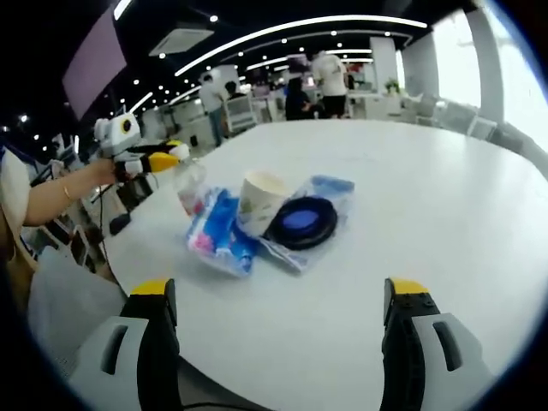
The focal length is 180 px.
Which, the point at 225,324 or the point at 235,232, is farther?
the point at 235,232

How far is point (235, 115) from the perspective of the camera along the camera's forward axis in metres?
2.813

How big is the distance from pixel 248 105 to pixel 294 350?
318.7cm

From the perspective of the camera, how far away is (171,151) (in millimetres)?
233

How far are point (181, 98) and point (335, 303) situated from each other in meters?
6.407

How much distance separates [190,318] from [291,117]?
2693 mm

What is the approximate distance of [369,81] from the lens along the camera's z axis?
157.01 inches

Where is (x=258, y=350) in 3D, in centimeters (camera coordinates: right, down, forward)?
(-2.1, 16.3, 15.1)

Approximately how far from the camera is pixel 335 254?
0.244 meters

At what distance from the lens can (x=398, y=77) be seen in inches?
134.19

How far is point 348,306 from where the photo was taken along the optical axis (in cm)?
17.6

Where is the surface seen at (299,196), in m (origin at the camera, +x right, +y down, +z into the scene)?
(0.043, -0.013, 0.358)

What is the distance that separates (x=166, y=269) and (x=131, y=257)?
0.466ft

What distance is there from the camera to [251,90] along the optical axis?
10.287 feet

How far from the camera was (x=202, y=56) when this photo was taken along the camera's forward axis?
364.7cm

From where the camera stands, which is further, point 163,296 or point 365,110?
point 365,110

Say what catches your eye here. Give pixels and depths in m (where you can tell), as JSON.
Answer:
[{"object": "paper cup", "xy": [261, 201], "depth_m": 0.242}, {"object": "dark blue round lid", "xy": [300, 222], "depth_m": 0.294}, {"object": "large white table", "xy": [411, 197], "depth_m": 0.302}, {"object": "blue-and-pink packet", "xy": [220, 231], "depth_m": 0.245}, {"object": "clear blue bag", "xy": [330, 190]}]

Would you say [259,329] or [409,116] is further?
[409,116]
